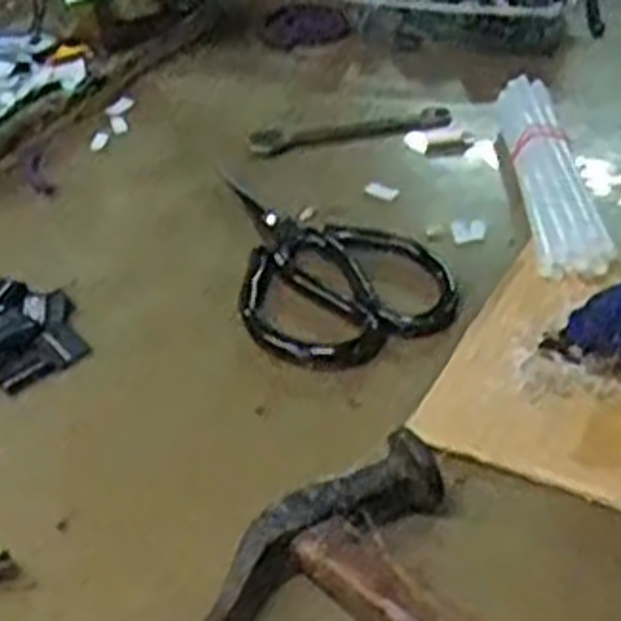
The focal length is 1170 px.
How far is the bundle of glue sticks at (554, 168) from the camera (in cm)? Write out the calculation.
Edge pixels: (517, 76), (583, 275)
Actual size parallel to the image plane ~ 11.6 cm
Apparent size = sqrt((583 - 517)**2 + (275 - 76)**2) = 210 px
Depth = focal length * actual size / apparent size = 1170 * 11.6 / 210 = 64.6 cm
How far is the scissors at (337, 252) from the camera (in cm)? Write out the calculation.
Edge pixels: (227, 179), (455, 320)
Actual size parallel to the image plane ~ 13.8 cm
Apparent size = sqrt((455 - 227)**2 + (320 - 179)**2) = 268 px
Depth = focal length * actual size / apparent size = 1170 * 13.8 / 268 = 60.2 cm
